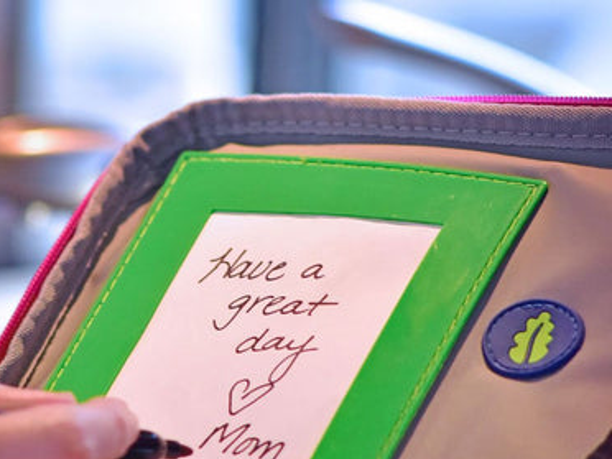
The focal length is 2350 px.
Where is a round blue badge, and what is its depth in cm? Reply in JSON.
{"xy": [532, 339], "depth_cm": 82.4}
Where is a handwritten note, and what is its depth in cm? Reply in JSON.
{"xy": [257, 361], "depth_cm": 86.3}
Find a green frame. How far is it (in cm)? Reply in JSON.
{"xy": [364, 403], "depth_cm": 82.8}
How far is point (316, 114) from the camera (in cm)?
93.9
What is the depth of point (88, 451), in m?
0.764
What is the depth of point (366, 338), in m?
0.848
